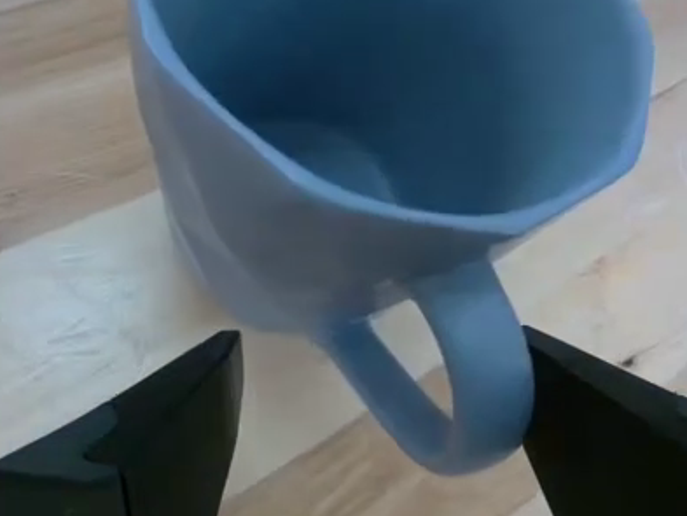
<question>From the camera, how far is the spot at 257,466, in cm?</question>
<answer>15.8 centimetres</answer>
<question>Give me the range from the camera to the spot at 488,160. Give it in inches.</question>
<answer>5.0 inches</answer>
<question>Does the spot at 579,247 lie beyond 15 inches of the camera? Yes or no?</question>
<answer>no</answer>
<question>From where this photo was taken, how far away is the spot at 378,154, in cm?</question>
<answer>16.7 centimetres</answer>
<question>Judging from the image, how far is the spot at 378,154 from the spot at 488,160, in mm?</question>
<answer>46 millimetres</answer>
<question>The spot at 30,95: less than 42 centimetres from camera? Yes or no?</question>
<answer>yes</answer>
